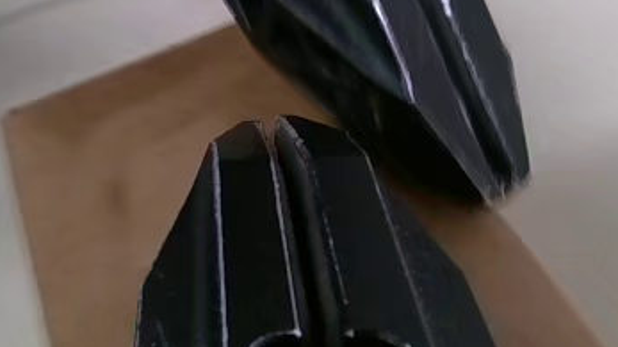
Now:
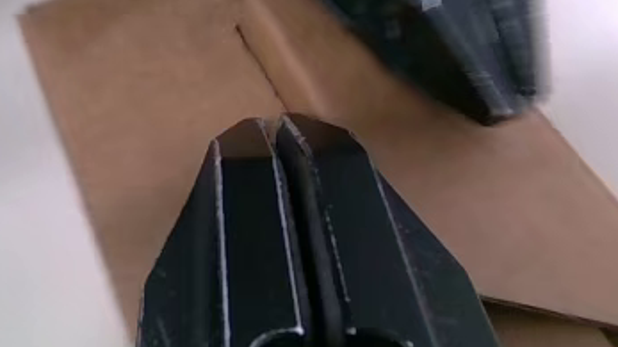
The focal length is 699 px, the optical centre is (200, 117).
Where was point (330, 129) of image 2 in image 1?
on the gripper
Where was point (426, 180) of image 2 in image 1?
hidden
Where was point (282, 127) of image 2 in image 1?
on the gripper
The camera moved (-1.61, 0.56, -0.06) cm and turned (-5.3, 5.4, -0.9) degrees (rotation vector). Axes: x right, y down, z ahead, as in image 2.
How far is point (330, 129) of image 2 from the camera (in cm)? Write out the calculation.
Same point in image 1: it moves with the camera, so can't triangulate
Depth by eye: about 9.5 cm
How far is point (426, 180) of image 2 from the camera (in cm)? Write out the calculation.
Same point in image 1: hidden, so can't triangulate
Depth by eye: about 10.2 cm
